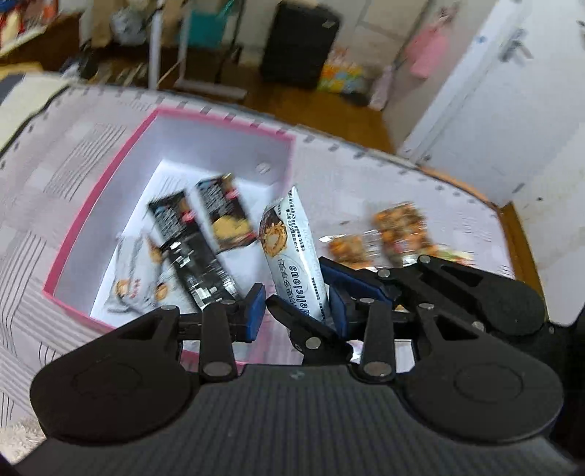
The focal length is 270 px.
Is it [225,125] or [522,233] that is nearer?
[225,125]

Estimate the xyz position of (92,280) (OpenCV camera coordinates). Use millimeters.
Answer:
(-237, 63, 249)

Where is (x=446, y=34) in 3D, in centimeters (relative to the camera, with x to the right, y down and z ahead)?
(79.4, -101.0, 100.4)

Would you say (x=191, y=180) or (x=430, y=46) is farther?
(x=430, y=46)

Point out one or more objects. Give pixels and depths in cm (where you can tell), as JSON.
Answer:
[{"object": "black suitcase", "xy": [300, 44], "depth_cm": 126.5}, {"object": "pink box", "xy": [110, 190], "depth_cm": 26.1}, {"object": "white door", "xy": [494, 92], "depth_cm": 97.9}, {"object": "pale pack", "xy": [135, 282], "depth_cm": 25.1}, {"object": "white snack pack", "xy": [293, 256], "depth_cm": 15.2}, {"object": "striped bedcover", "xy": [55, 176]}]

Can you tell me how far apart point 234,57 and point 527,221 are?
2.22 meters

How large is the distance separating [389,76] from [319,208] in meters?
1.53

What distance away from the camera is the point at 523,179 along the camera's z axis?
1.35 m

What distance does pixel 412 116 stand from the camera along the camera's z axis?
1.31 metres

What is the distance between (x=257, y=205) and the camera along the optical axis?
41.0 centimetres

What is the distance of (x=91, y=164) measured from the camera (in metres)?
0.35

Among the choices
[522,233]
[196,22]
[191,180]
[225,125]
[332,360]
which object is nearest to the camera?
[332,360]

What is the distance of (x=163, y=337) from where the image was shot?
7.2 cm

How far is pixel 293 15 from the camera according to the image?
1.11m

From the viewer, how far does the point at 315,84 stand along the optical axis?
4.974ft

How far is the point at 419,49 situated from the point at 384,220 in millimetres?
1310

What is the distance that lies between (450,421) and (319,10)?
161.4cm

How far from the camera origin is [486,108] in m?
1.07
